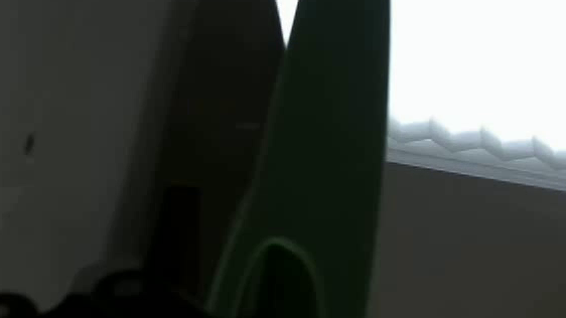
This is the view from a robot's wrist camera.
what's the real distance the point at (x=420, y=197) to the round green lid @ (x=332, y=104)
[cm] 46.7 cm
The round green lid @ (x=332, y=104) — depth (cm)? 16.9 cm
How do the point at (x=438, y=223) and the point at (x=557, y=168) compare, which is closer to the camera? The point at (x=438, y=223)
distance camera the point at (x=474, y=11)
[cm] 93.8 cm
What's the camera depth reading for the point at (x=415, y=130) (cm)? 78.4 cm
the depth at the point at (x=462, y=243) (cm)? 59.8 cm
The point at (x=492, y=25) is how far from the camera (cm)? 92.2 cm
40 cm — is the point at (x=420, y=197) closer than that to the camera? No
